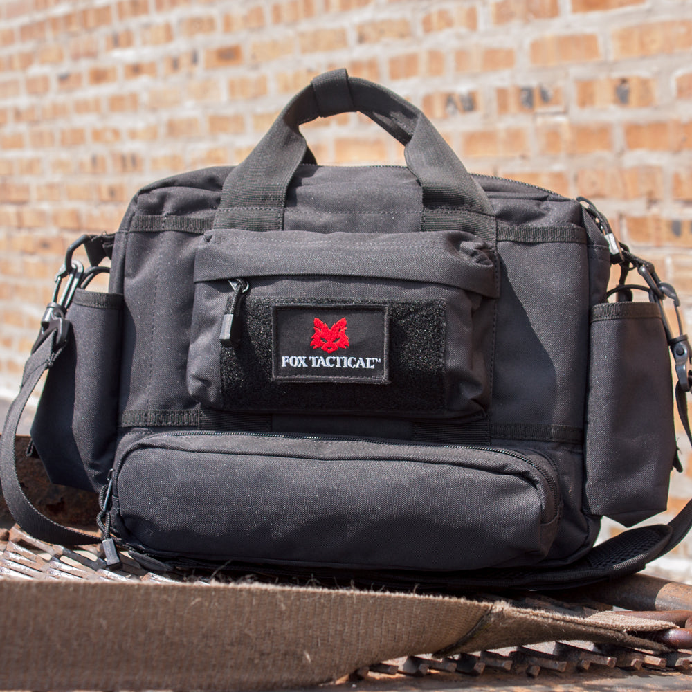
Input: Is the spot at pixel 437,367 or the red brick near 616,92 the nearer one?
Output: The spot at pixel 437,367
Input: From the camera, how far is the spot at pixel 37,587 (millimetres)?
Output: Roughly 1499mm
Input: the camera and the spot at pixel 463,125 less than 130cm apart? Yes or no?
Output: No
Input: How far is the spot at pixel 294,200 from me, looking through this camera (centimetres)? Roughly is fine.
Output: Roughly 219cm
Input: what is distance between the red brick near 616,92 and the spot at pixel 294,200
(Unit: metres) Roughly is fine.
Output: Roughly 1.05m
